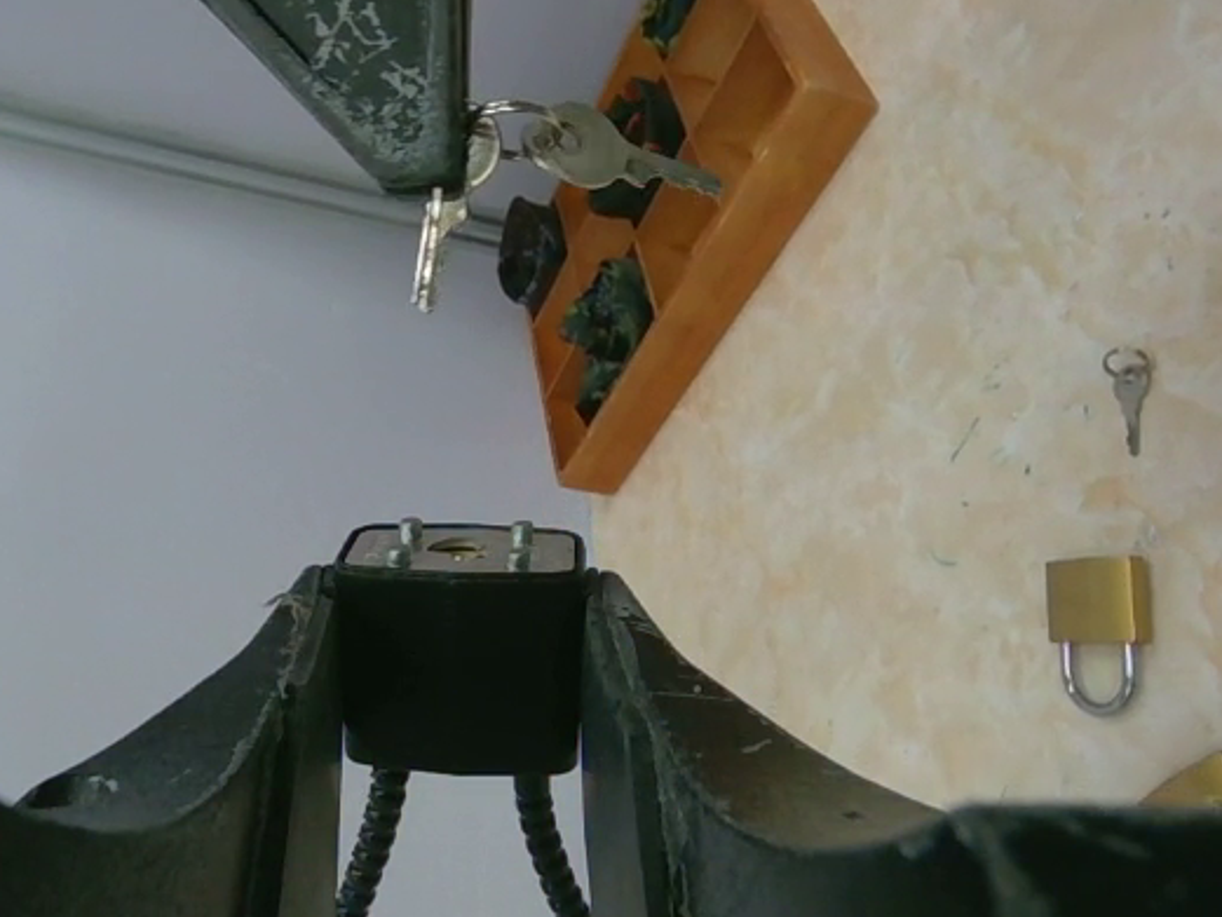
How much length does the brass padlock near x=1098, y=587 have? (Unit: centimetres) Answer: Roughly 5.9 cm.
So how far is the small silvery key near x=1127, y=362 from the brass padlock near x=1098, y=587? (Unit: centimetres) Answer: I get 8.8 cm.
